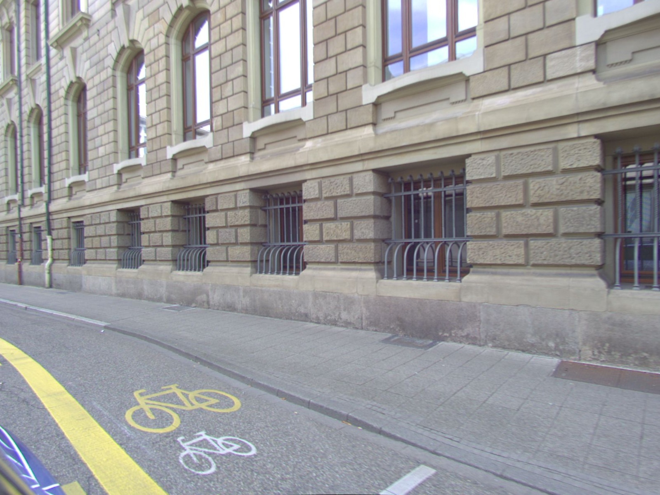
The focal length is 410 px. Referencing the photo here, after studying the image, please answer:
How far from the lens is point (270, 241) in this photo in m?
9.33

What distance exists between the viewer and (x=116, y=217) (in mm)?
13150

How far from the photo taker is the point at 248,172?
8748mm

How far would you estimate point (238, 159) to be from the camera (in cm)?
916

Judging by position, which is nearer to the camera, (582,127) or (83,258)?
(582,127)

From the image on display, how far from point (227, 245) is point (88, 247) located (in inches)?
301

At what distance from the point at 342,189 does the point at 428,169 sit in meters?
1.52

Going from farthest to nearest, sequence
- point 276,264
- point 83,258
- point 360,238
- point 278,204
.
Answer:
point 83,258
point 276,264
point 278,204
point 360,238

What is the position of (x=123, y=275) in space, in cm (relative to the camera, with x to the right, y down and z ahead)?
(-618, 82, 1257)

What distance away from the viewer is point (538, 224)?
17.1 feet

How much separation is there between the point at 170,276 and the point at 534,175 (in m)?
8.97

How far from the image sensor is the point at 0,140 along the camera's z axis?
2141cm

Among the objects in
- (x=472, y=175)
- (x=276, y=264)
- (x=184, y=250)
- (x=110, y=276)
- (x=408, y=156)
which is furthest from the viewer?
(x=110, y=276)

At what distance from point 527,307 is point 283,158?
5118 mm

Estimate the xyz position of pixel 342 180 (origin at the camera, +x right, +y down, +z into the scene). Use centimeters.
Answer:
(22, -115, 724)

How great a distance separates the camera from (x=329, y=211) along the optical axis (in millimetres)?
7409

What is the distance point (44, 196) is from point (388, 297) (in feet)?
55.3

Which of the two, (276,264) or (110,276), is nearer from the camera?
(276,264)

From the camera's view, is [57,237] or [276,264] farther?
[57,237]

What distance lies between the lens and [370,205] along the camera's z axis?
270 inches

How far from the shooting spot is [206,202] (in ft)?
32.6

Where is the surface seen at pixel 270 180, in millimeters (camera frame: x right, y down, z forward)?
(-1201, -1320, 8446)

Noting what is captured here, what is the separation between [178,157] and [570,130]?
363 inches
